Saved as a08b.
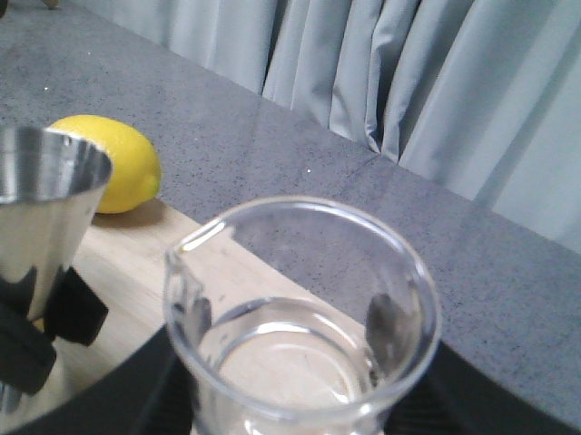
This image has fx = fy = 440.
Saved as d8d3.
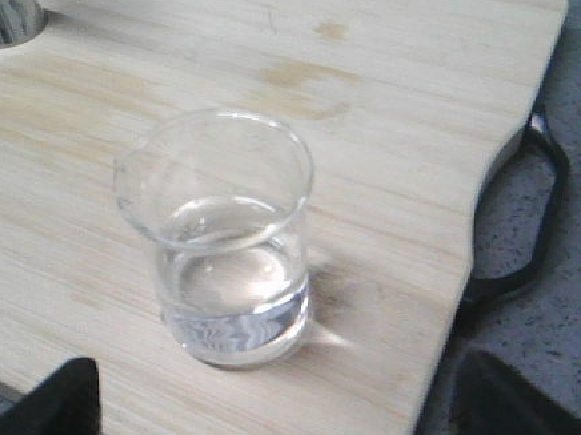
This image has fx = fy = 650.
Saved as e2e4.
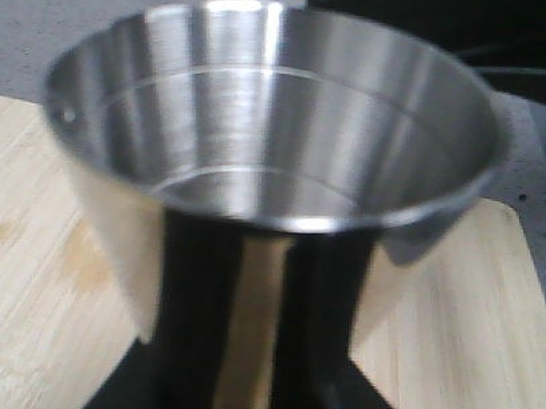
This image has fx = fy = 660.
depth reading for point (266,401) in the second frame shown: 0.182 meters
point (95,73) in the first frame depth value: 0.575 meters
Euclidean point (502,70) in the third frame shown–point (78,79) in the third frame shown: 0.108 meters
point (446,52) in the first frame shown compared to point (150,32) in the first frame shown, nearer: Point (446,52) in the first frame shown
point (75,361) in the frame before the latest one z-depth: 0.109 meters
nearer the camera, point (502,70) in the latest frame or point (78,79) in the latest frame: Point (78,79) in the latest frame
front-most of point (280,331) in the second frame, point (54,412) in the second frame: Point (54,412) in the second frame
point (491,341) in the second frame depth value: 0.214 meters
